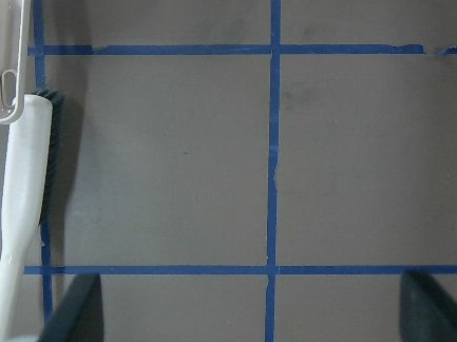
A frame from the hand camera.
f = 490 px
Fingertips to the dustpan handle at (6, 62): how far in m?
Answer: 0.350 m
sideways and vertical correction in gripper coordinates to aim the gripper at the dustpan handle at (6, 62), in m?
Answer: left by 0.195 m, up by 0.071 m
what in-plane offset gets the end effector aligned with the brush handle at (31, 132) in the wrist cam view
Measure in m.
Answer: left by 0.185 m, up by 0.004 m
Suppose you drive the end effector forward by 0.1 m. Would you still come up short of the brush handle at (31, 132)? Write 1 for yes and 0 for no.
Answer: 1
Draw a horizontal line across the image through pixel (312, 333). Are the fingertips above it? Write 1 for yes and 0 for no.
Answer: 1
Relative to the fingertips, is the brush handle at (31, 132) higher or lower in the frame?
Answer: higher
